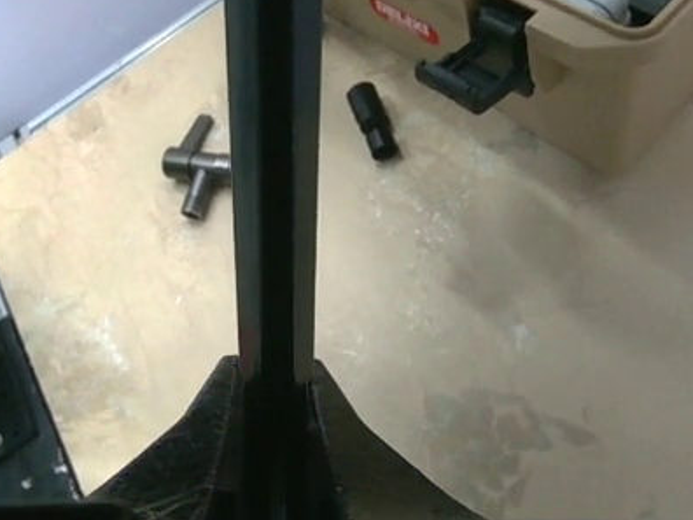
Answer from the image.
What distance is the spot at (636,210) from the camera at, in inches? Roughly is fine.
Approximately 23 inches
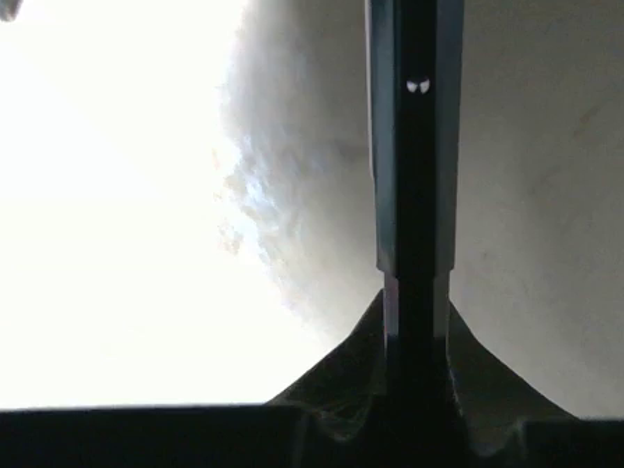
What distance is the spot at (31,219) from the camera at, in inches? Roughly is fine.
Approximately 19 inches
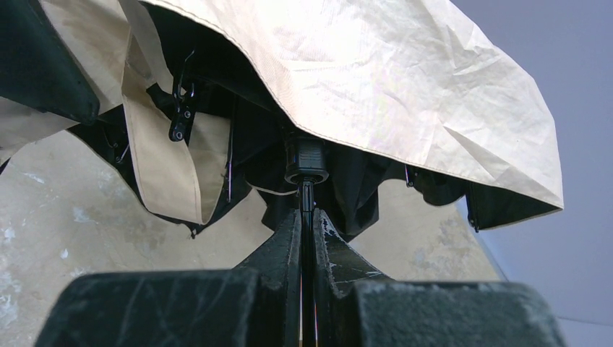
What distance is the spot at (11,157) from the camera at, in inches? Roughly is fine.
Approximately 15 inches
